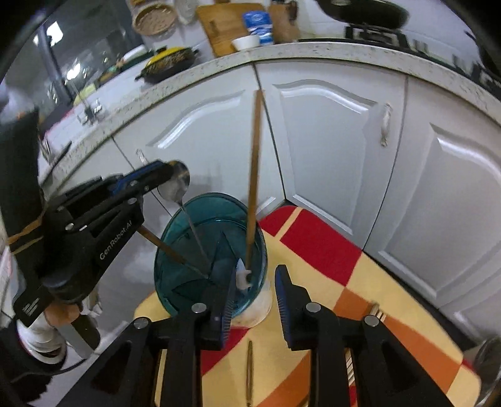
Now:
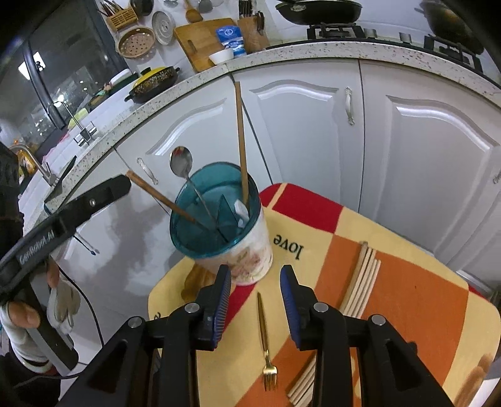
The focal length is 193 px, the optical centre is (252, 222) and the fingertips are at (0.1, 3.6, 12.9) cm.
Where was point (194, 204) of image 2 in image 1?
[185, 237]
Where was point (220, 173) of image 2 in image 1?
[219, 206]
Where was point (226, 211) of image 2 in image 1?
[225, 249]
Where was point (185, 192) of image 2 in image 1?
[174, 223]
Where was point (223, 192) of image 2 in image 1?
[223, 228]
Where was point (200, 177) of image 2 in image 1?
[195, 208]
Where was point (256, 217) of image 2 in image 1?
[260, 281]
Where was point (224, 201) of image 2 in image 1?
[223, 238]
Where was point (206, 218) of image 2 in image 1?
[198, 257]
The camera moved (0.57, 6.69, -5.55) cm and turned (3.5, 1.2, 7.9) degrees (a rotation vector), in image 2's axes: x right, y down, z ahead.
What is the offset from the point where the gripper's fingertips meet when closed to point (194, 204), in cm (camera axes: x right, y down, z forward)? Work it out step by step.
Match in image 1: (185, 237)
Lens distortion: small
Corrected for the turn = (185, 237) rotated by (-3.5, -1.2, -7.9) degrees = (183, 259)
Shift in y = 259 - 204 = 55 px
Pixels from centre = 259 - 222 = 37 px
Depth = (focal length * move down - pixels from centre * move ahead) / shift = (193 * 6.69 - 37 * (-5.55)) / 55 = (1291.17 - (-205.35)) / 55 = 1496.52 / 55 = 27.2 cm
Right of the camera ≈ -8.4 cm
Down from the camera ≈ -2.6 cm
Offset = (right, down, depth) - fingertips = (-8.4, -2.6, 27.2) - (0.1, 3.6, 12.9) = (-8.5, -6.2, 14.3) cm
Between the fingers? no
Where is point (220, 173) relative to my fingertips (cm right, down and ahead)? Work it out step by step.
Match in image 1: (219, 206)
Lens distortion: small
Corrected for the turn = (219, 206) rotated by (-3.5, -1.2, -7.9) degrees = (214, 223)
Shift in y = 223 - 173 = 50 px
Pixels from centre = 223 - 222 = 1 px
Depth = (focal length * move down - pixels from centre * move ahead) / shift = (193 * 6.69 - 1 * (-5.55)) / 50 = (1291.17 - (-5.55)) / 50 = 1296.72 / 50 = 25.9 cm
Right of the camera ≈ -4.5 cm
Down from the camera ≈ -6.7 cm
Offset = (right, down, depth) - fingertips = (-4.5, -6.7, 25.9) - (0.1, 3.6, 12.9) = (-4.6, -10.3, 13.0) cm
Between the fingers? no
